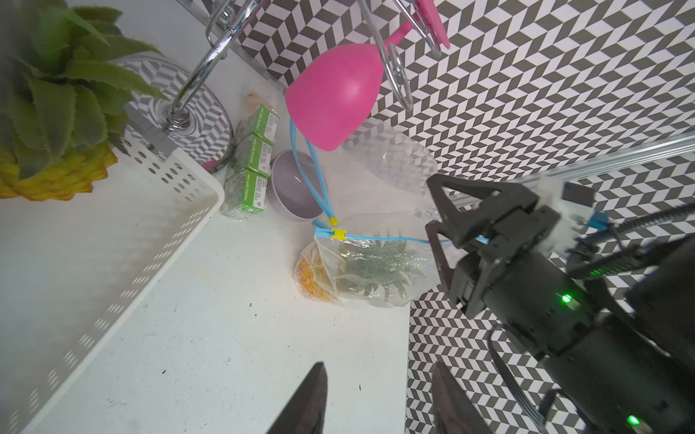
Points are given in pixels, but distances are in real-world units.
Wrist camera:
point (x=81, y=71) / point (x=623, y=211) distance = 87.6 cm
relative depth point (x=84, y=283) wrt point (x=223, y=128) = -10.8 cm
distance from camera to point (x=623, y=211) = 56.0 cm
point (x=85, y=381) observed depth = 25.0 cm
